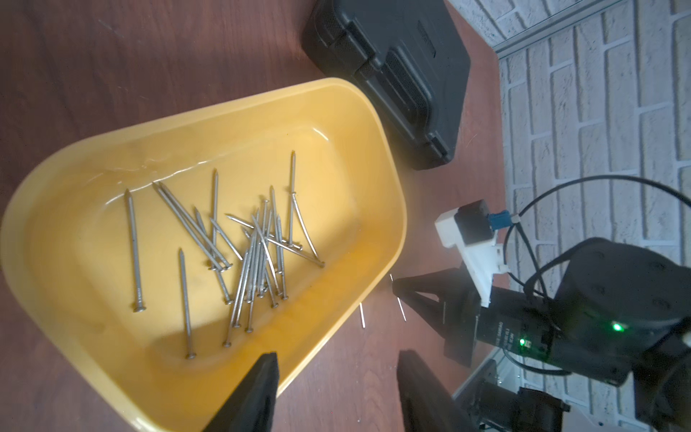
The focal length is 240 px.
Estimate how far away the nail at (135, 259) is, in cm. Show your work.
Real size ≈ 7.4 cm
Endpoints: (130, 193), (139, 311)
Size in the image = √((139 - 130)² + (311 - 193)²) = 118 px
Depth = focal length × real size / size in the image = 240 × 7.4 / 118 = 15.1 cm
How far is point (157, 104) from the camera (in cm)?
17.4
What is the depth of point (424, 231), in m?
0.396
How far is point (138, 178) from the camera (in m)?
0.161
